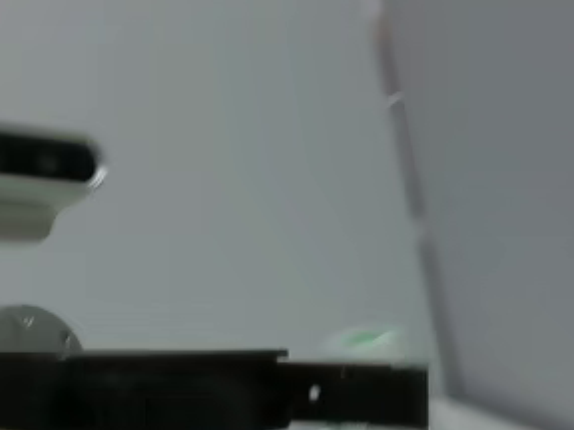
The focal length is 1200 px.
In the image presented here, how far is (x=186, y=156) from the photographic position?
0.90 meters

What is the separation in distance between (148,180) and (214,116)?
0.228 feet

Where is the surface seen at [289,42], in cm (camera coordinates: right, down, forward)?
(0.2, -13.0, 92.2)

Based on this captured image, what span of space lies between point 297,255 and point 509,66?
0.23m

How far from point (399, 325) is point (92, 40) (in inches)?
12.97

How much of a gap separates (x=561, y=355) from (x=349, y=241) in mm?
199

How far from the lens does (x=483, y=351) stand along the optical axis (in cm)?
92.5

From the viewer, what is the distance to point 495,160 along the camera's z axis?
0.84 metres

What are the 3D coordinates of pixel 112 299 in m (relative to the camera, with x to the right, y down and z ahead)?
(-0.129, 0.063, 0.886)

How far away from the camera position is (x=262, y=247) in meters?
0.92

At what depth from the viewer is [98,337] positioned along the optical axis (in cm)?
88.4

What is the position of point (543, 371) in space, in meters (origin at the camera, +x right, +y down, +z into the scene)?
(0.178, 0.110, 0.850)

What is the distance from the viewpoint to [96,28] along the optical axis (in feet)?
2.85

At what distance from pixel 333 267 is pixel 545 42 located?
0.27 metres

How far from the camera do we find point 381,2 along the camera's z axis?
3.066 feet

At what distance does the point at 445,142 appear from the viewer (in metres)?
0.90

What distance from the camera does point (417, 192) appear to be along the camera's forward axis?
95.6 cm

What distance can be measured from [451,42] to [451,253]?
0.559 ft
